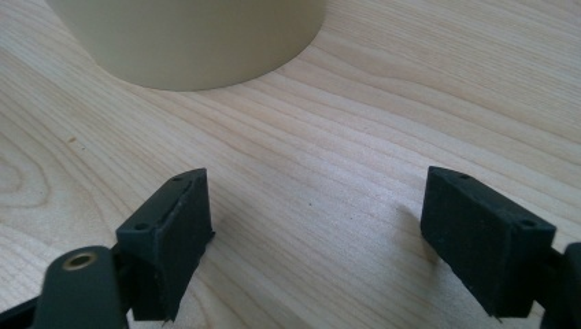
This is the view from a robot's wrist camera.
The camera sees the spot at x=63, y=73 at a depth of 14 cm.
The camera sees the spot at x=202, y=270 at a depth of 10 cm.
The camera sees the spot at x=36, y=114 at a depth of 13 cm.
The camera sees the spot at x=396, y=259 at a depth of 10 cm.
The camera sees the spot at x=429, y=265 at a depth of 10 cm.
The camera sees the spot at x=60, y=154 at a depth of 12 cm.
